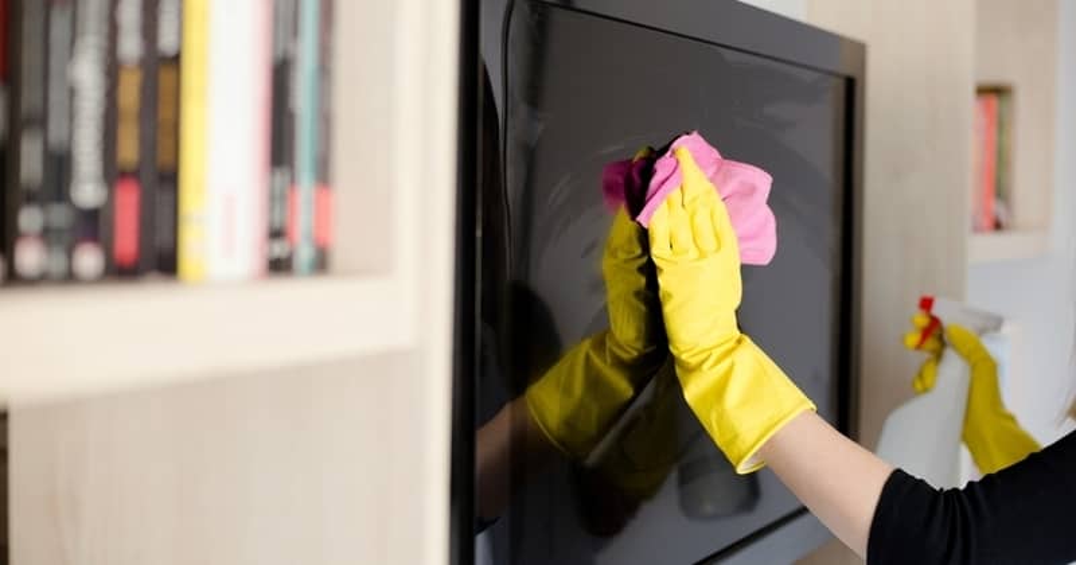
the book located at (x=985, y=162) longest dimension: 0.20 meters
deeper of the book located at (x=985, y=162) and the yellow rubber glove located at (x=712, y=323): The book
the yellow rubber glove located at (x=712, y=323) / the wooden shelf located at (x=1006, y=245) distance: 0.92 meters
